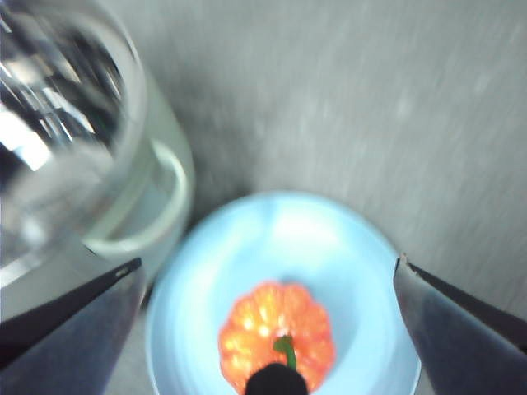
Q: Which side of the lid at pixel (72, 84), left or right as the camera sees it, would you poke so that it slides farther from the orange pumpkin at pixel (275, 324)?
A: right
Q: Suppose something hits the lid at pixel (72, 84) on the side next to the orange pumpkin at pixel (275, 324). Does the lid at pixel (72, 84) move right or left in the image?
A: left
